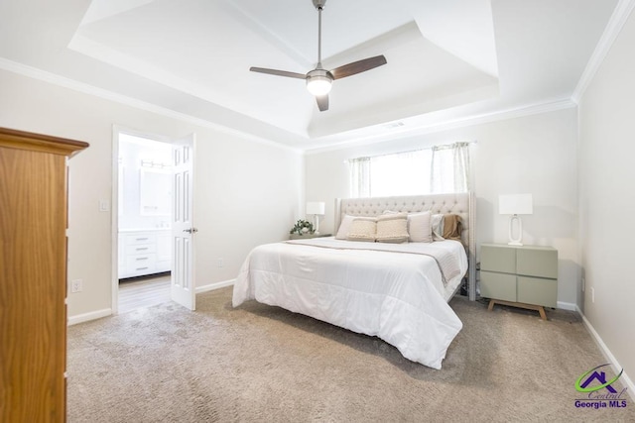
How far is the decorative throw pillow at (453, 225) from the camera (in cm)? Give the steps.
Edge pixels: (452, 213), (452, 239)
Physical size ≈ 34.4 cm
Size in the image = 239 − 213 = 26 px
Focal length ≈ 280 px
Depth = focal length × physical size ÷ size in the image = 280 × 34.4 ÷ 26 = 370.5 cm
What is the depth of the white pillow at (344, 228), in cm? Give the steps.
Edge pixels: (350, 215), (339, 239)
Physical size ≈ 39.6 cm
Size in the image = √((350 − 339)² + (239 − 215)²) = 26 px
Depth = focal length × physical size ÷ size in the image = 280 × 39.6 ÷ 26 = 426.5 cm
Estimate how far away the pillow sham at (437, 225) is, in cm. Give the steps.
Edge pixels: (437, 213), (437, 240)
Physical size ≈ 36.4 cm
Size in the image = 240 − 213 = 27 px
Depth = focal length × physical size ÷ size in the image = 280 × 36.4 ÷ 27 = 377.5 cm
